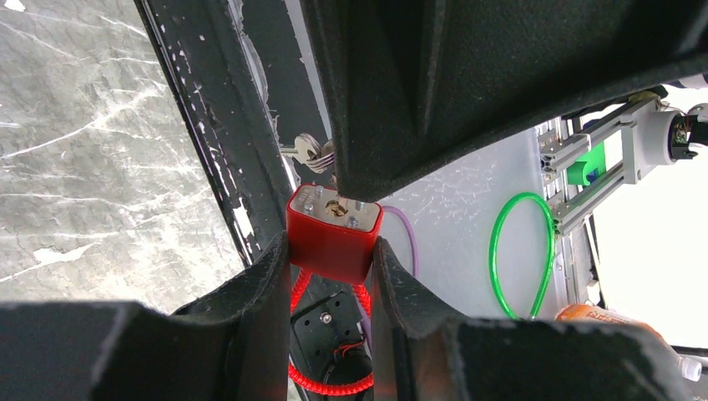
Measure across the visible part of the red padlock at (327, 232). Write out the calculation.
Actual size ≈ 3.2 cm
Opposite edges: (286, 222), (374, 245)
Apparent size = √((374 − 286)² + (245 − 222)²) = 91 px
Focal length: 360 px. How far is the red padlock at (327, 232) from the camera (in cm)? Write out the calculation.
Distance from the camera = focal length × actual size / apparent size = 360 × 3.2 / 91 = 12.7 cm
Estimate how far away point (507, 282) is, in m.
0.587
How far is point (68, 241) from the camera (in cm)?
27.3
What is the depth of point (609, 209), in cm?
235.1
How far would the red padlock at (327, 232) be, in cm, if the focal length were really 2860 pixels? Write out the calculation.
Distance from the camera = focal length × actual size / apparent size = 2860 × 3.2 / 91 = 100.6 cm
